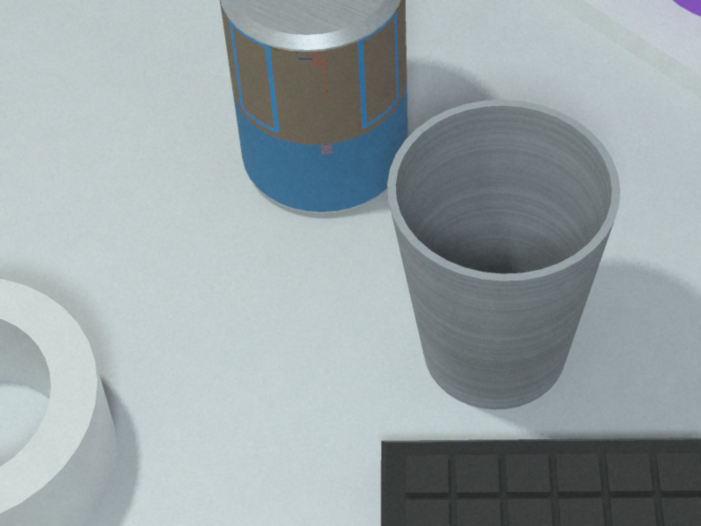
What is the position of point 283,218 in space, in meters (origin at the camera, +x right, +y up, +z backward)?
(-0.029, 0.019, -0.735)

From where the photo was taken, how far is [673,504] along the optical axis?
0.627 meters

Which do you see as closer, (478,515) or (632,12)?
(478,515)

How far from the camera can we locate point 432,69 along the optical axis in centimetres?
78.3

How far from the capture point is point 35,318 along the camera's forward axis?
650 mm

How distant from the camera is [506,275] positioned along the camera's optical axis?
1.911 ft

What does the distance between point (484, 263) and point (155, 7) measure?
22.9 centimetres

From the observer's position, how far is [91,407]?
2.051 feet

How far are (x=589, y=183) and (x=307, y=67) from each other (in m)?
0.119

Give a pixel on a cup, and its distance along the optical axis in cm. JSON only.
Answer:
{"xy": [500, 221], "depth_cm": 67.3}

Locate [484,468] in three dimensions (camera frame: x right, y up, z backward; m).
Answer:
(0.051, -0.078, -0.639)

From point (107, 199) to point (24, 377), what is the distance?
0.100m

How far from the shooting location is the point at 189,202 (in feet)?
2.436

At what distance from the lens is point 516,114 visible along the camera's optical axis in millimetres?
631

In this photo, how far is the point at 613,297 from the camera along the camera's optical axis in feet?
2.308

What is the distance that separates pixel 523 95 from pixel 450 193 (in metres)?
0.133

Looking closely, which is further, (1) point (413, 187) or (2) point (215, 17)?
(2) point (215, 17)

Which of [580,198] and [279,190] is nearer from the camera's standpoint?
[580,198]
